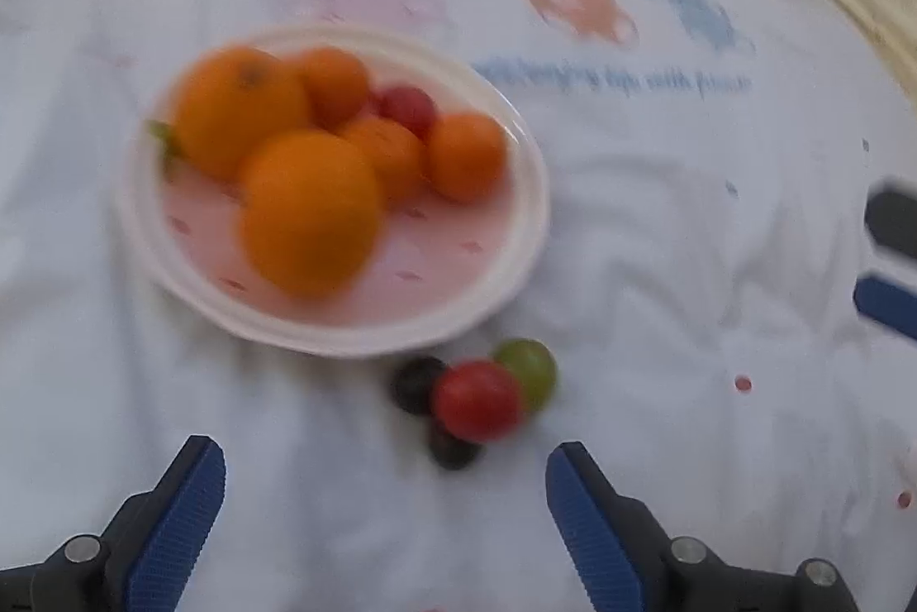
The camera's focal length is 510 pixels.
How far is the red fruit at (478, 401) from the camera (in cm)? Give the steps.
True span ~ 3.3 cm
Edge pixels: (434, 415), (520, 389)
Span in the image = sqrt((520 - 434)**2 + (415 - 389)**2) = 90 px
Distance = focal length * true span / span in the image = 510 * 3.3 / 90 = 18.7 cm
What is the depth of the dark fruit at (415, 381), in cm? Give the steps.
True span ~ 2.3 cm
Edge pixels: (404, 412), (425, 357)
Span in the image = sqrt((425 - 404)**2 + (412 - 357)**2) = 59 px
Distance = focal length * true span / span in the image = 510 * 2.3 / 59 = 19.9 cm
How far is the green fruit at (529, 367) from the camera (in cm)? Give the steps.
True span ~ 2.8 cm
Edge pixels: (511, 340), (550, 397)
Span in the image = sqrt((550 - 511)**2 + (397 - 340)**2) = 69 px
Distance = focal length * true span / span in the image = 510 * 2.8 / 69 = 20.7 cm
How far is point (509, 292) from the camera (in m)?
0.20
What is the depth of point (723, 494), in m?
0.19
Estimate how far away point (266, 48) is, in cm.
24.8
